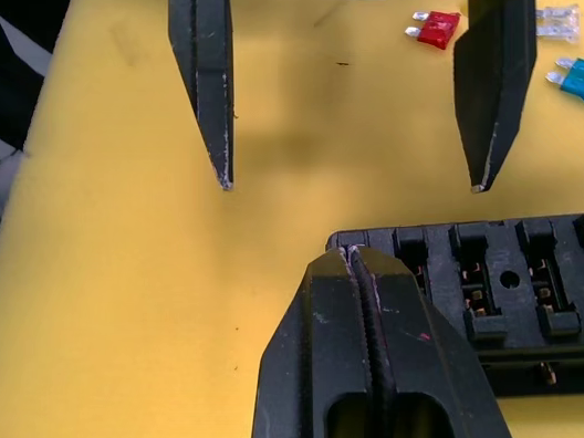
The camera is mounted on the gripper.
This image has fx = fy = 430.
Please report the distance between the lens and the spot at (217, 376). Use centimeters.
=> 12.8
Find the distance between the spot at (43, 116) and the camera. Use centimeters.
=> 18.0
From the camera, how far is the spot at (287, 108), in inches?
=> 6.7
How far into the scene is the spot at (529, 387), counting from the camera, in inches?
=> 4.5
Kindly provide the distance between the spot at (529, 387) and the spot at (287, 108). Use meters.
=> 0.126
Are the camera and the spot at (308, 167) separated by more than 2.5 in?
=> yes
